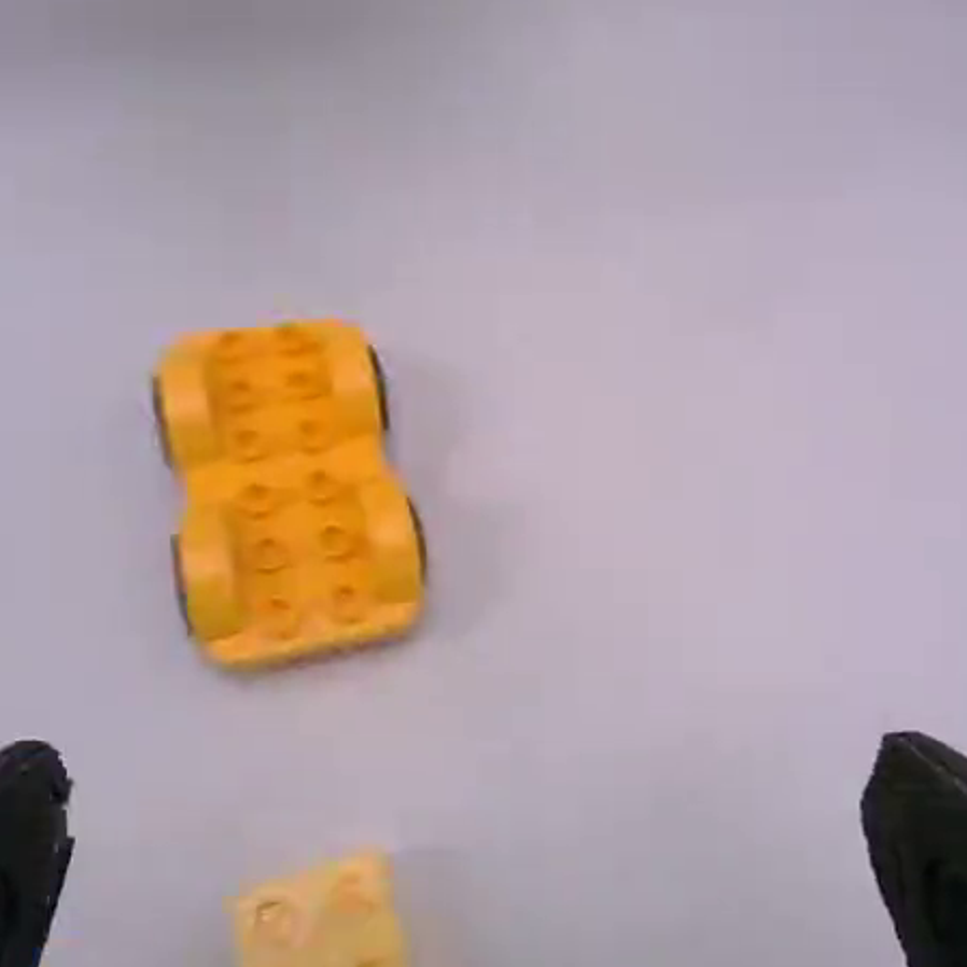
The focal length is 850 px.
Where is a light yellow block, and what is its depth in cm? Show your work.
Location: (324, 925)
Edges: (232, 935), (395, 915)
Size in the image = √((395 − 232)² + (935 − 915)²) = 164 px
Real size ≈ 3.2 cm
Depth = focal length × real size ÷ size in the image = 850 × 3.2 ÷ 164 = 16.6 cm
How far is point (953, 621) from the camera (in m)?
0.247
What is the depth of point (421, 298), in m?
0.278
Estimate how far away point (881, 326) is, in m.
0.300
